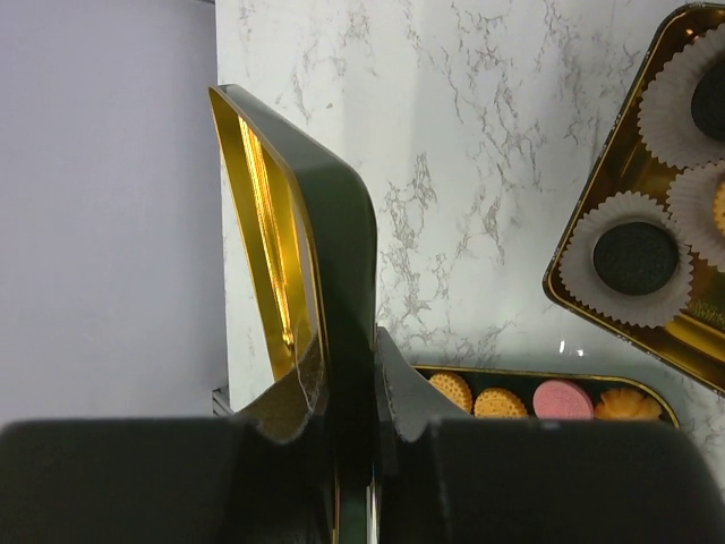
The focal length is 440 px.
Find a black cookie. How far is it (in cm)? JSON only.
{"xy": [636, 254], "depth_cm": 27.4}
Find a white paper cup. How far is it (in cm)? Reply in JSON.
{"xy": [655, 308], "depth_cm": 26.8}
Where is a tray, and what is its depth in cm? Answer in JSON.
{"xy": [691, 342], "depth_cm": 25.5}
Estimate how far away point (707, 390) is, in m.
0.27
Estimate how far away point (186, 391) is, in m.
0.86
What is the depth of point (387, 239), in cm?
46.2
